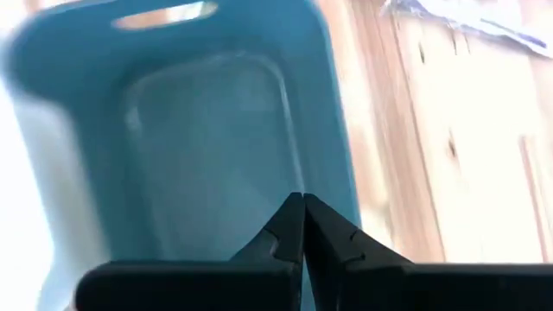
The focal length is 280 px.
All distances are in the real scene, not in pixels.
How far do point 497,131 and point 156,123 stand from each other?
263 mm

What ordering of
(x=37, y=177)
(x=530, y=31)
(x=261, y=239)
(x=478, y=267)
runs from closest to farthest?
(x=478, y=267) → (x=261, y=239) → (x=37, y=177) → (x=530, y=31)

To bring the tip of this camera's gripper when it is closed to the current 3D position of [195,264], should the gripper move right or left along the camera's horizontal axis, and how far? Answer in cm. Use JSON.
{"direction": "left", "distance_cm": 2.1}

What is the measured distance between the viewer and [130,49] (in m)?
0.193

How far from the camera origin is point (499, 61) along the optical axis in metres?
0.216

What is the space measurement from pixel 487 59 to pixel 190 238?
0.878 feet

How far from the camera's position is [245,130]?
0.696ft

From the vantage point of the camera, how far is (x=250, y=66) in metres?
0.210

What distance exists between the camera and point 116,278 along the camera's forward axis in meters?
0.035

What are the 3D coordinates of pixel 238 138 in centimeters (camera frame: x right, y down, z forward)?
(-2.9, -1.3, 21.2)

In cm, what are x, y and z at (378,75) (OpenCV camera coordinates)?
(7.8, -6.2, 21.5)

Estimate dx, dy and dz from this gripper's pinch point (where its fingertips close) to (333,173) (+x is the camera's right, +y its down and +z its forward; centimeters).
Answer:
(2.9, -0.7, 8.9)

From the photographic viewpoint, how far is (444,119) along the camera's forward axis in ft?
0.714

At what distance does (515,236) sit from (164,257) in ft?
0.910

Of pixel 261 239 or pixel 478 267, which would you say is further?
pixel 261 239

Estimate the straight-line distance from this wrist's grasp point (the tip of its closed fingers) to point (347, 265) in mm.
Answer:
51

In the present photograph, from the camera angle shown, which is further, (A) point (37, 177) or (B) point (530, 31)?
(B) point (530, 31)

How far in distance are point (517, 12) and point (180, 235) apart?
30.9 cm

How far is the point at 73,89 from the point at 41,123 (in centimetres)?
3.2

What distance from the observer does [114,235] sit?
0.688 ft

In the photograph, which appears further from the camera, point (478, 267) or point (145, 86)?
point (145, 86)

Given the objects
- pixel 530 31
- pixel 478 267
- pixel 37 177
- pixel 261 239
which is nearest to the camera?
pixel 478 267

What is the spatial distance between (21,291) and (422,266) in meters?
0.284

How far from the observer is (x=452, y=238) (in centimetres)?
22.2

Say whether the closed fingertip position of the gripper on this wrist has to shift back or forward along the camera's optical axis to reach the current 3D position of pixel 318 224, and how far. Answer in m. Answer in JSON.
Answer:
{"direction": "back", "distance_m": 0.030}

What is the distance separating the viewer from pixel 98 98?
0.201 metres

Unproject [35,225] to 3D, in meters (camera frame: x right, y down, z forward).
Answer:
(-0.182, 0.051, 0.210)
